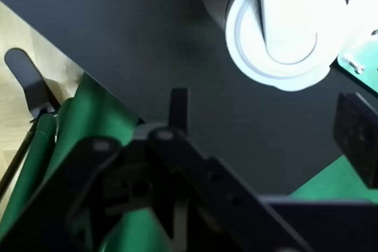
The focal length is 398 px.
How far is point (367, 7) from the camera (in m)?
0.51
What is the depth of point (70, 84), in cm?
135.8
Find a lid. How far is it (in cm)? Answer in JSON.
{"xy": [248, 45], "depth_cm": 27.9}
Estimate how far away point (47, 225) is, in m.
0.09
